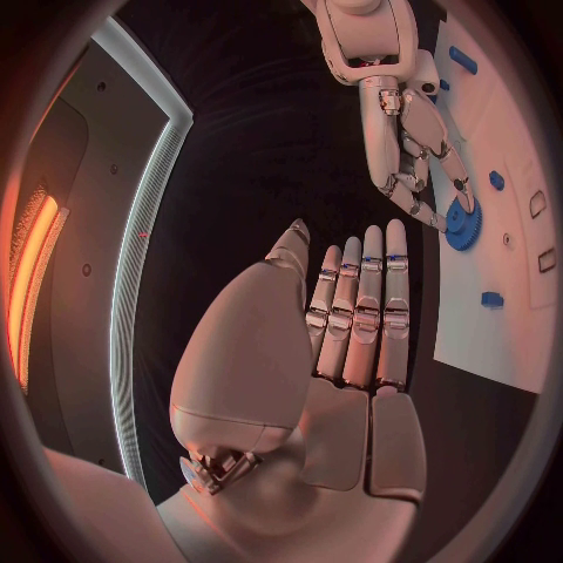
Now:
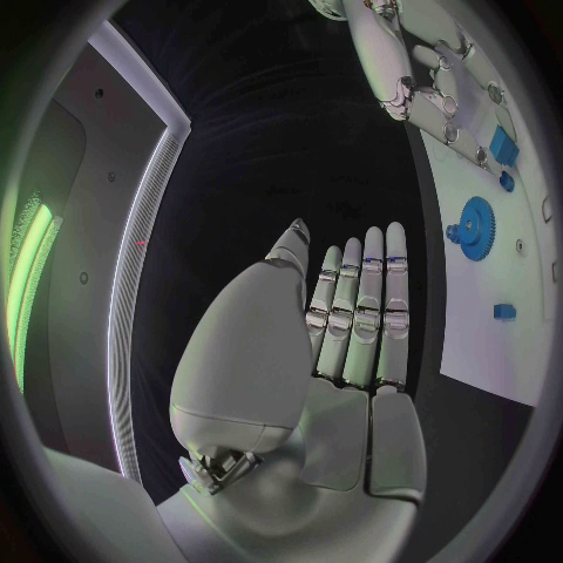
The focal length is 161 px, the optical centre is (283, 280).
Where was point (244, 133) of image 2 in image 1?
[247, 126]
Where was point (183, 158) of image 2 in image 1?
[185, 151]
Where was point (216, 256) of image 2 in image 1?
[219, 248]
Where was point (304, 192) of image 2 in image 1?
[306, 187]
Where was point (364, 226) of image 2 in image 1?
[363, 225]
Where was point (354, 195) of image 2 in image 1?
[355, 190]
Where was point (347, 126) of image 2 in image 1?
[350, 122]
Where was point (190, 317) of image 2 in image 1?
[193, 307]
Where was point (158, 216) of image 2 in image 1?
[161, 208]
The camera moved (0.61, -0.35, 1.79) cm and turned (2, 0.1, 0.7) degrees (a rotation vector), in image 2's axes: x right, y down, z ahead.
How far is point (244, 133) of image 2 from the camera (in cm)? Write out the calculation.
Same point in image 1: (247, 126)
Lens distortion: too large to triangulate
Depth by eye ≈ 88.6 cm
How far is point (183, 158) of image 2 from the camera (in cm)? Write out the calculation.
Same point in image 1: (185, 151)
Lens distortion: too large to triangulate
Depth by eye ≈ 109.2 cm
